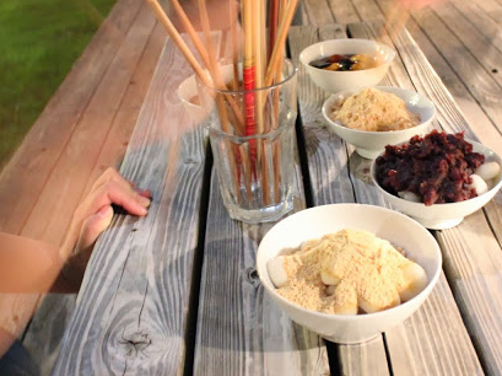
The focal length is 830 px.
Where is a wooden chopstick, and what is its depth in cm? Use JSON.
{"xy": [232, 14], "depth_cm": 69.3}
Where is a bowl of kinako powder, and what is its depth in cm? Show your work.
Position in the image: (347, 269)
Opposite edges: (257, 269), (438, 269)
Size in the image = 438 - 257 = 181 px
Actual size ~ 14.6 cm
Distance from the camera = focal length * actual size / size in the image = 830 * 14.6 / 181 = 67.0 cm
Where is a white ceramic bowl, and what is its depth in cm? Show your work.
Position in the image: (330, 225)
Opposite edges: (257, 262), (441, 267)
Size in the image = sqrt((441 - 257)**2 + (267 - 262)**2) = 184 px
Actual size ~ 15.6 cm
Distance from the camera = focal length * actual size / size in the image = 830 * 15.6 / 184 = 70.4 cm
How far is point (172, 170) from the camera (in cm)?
87.5
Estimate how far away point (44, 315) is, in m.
1.161
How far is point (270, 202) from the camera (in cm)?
78.3
